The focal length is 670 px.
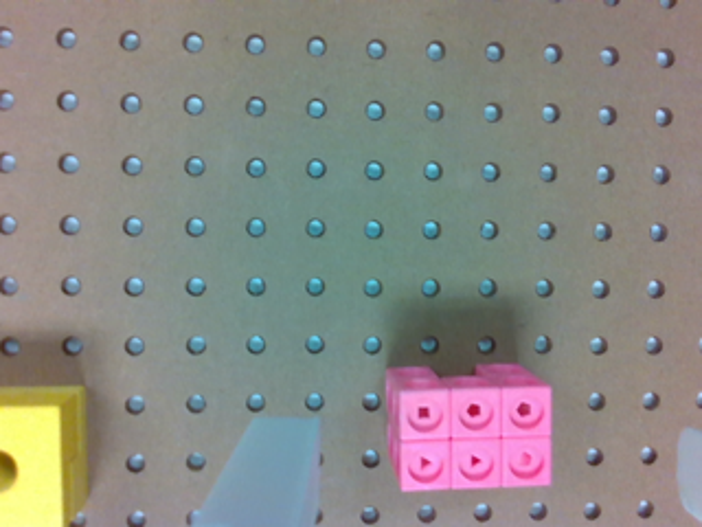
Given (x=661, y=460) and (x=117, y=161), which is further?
(x=661, y=460)

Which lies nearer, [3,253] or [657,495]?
[3,253]

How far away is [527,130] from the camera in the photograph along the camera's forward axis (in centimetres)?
29.3

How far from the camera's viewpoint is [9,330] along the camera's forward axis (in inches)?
11.11

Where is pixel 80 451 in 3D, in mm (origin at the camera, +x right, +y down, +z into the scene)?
(-112, 78, 279)

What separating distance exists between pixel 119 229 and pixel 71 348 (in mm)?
54

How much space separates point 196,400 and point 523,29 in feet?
0.695

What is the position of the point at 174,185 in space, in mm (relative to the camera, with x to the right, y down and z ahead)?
(-75, -32, 283)

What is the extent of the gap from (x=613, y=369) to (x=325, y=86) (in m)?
0.178

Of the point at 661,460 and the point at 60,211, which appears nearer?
the point at 60,211

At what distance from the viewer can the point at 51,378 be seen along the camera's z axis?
0.285 m

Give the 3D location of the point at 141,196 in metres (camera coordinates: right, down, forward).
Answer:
(-0.088, -0.027, 0.282)

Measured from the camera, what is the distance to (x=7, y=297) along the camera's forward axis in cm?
28.1

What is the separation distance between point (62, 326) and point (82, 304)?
1.2cm

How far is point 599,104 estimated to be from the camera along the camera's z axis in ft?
0.967

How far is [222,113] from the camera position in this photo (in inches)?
11.11

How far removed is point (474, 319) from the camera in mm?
297

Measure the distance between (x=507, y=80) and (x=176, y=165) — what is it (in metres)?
0.146

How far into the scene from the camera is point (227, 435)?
29.2 centimetres

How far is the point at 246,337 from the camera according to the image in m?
0.290

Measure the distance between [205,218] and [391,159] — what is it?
0.273ft
